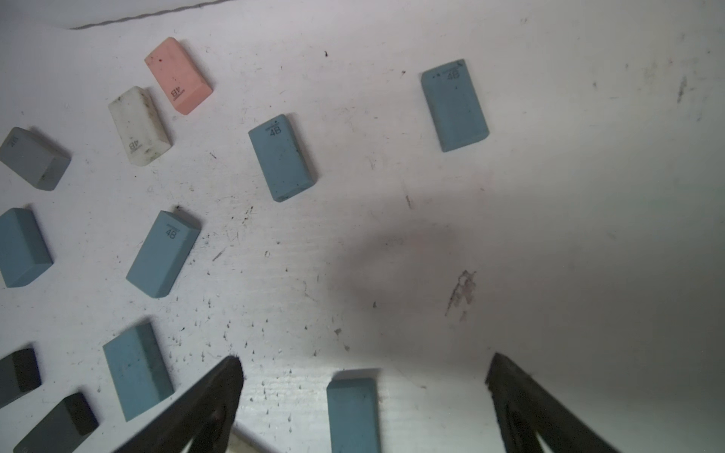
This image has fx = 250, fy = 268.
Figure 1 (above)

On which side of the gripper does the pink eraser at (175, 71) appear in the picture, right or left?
left
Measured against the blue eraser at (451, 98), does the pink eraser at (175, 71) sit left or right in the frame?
left
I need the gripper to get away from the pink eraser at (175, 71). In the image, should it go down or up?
down
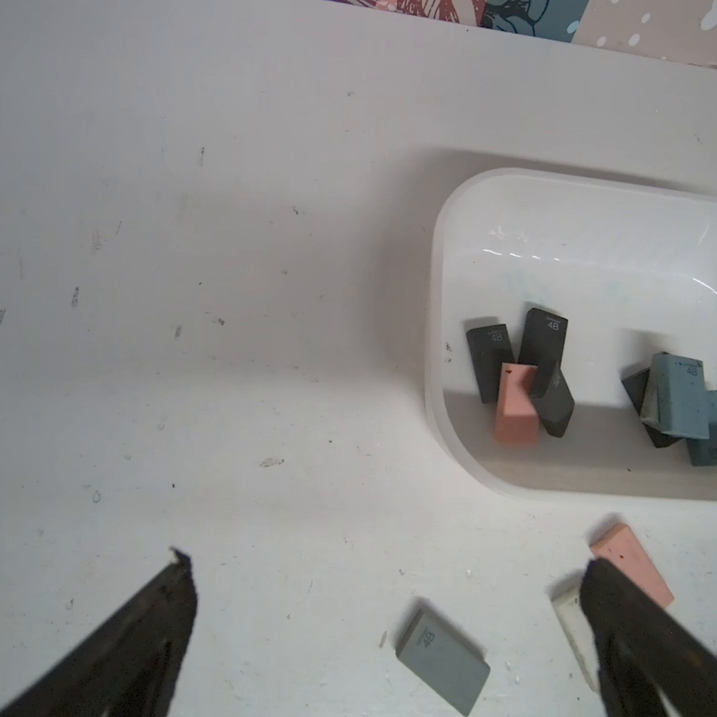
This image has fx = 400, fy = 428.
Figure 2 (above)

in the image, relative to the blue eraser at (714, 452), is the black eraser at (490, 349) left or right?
left
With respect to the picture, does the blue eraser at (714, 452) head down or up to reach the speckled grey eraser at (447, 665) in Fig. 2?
down
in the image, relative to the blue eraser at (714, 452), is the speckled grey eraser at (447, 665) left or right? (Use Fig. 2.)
left
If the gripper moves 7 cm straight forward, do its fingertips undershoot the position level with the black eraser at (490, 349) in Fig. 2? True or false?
True.
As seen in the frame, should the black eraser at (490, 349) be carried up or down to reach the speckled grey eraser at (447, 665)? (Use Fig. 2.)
down
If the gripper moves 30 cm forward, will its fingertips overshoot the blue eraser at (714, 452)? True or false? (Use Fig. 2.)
True.
